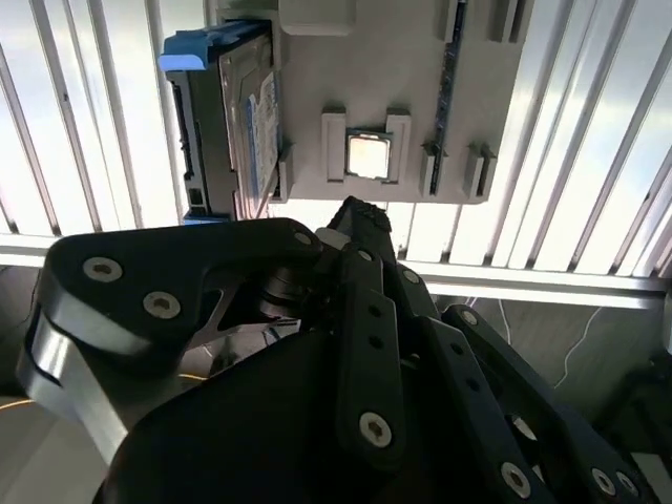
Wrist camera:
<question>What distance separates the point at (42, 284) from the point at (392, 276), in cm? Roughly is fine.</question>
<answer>roughly 9 centimetres</answer>
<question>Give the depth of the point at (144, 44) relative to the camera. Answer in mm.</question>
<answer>roughly 296 millimetres</answer>
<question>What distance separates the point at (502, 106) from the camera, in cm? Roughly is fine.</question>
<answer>roughly 30 centimetres</answer>
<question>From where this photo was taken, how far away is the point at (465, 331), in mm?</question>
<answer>roughly 114 millimetres</answer>
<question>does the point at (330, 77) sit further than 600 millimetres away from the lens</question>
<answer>no</answer>
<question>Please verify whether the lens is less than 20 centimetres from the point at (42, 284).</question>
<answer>yes</answer>
